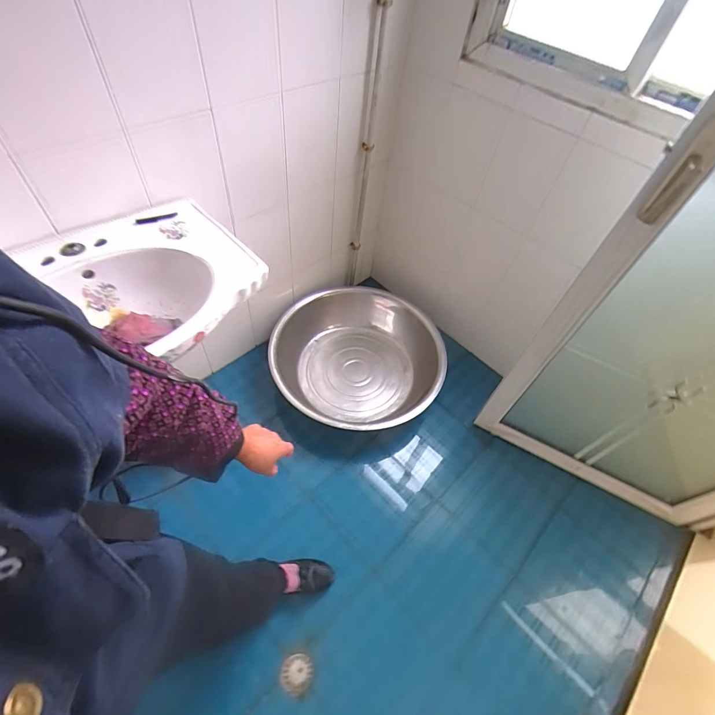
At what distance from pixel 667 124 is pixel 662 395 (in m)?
0.60

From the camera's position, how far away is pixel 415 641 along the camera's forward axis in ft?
3.34

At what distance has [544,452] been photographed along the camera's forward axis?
130.6cm

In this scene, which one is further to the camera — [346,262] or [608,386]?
[346,262]

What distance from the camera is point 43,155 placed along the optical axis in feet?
2.51

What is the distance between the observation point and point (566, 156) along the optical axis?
3.072ft

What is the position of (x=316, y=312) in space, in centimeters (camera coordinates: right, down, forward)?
(-16.1, -17.7, 148.3)

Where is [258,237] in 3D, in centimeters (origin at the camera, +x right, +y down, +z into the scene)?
(-29.4, -35.8, 113.7)

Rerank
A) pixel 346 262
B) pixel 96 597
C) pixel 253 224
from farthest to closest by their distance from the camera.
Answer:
pixel 346 262
pixel 253 224
pixel 96 597

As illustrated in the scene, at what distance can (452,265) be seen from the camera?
1.46 metres

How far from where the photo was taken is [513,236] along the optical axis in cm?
122.1

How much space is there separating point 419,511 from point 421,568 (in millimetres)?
161

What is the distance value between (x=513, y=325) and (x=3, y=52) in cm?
155.4

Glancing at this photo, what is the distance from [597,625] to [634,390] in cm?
69.1

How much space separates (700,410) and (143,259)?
4.361ft

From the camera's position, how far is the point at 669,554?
1.22m

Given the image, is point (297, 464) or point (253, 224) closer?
point (253, 224)

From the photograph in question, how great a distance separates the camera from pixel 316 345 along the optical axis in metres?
1.50

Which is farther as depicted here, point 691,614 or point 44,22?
point 691,614

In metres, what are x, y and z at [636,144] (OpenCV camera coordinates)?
(0.606, -0.462, 0.828)

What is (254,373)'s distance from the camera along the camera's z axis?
1366 mm

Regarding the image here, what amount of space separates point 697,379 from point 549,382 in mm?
317

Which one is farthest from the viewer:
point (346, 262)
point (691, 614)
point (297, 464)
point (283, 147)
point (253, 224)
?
point (691, 614)
